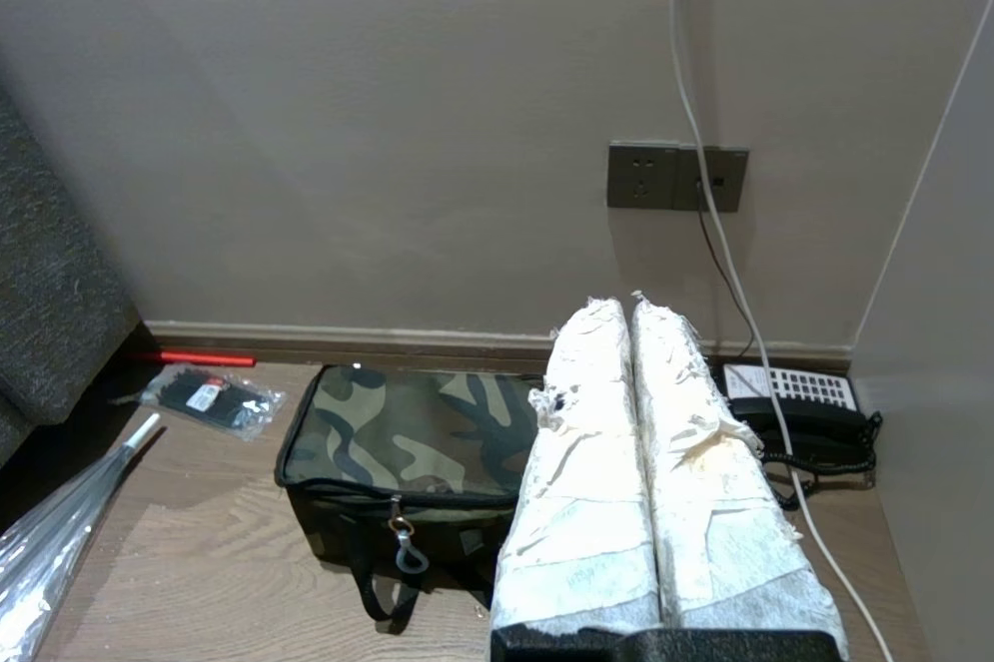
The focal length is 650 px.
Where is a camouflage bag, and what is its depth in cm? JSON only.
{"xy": [403, 457], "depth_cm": 73.8}
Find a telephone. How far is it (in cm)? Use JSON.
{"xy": [833, 432], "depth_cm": 92.6}
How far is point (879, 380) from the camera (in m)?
0.918
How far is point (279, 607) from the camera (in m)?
0.793
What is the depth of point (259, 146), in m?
0.818
